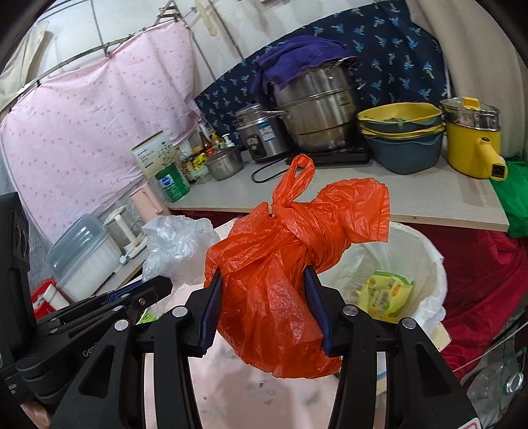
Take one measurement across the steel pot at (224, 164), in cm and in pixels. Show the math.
Real span ≈ 16.5 cm
Edges: (209, 171), (241, 155)
Apparent span = sqrt((241 - 209)^2 + (171 - 155)^2) = 36 px
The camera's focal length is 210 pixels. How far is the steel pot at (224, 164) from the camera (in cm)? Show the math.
Depth = focal length * real span / apparent span = 210 * 16.5 / 36 = 96.2 cm
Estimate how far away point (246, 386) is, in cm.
21.0
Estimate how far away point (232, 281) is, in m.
0.105
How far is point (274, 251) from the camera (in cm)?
10.7
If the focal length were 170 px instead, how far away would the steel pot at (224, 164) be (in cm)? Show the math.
Depth = focal length * real span / apparent span = 170 * 16.5 / 36 = 77.9 cm
